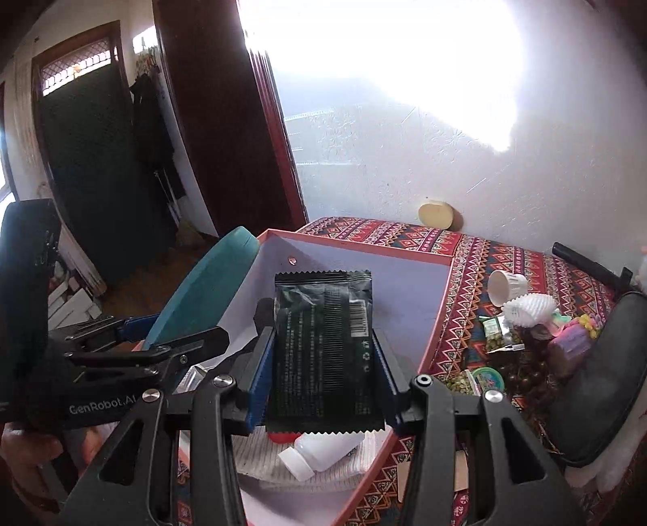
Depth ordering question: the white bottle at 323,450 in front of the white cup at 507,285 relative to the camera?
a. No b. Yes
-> b.
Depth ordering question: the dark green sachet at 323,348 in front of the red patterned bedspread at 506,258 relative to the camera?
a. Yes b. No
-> a.
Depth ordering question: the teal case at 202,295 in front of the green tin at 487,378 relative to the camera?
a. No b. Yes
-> b.
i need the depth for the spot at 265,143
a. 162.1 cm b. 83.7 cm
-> b.
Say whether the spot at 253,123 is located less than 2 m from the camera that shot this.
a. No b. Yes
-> b.
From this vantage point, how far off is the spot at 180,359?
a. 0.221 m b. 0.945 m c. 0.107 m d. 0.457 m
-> c.
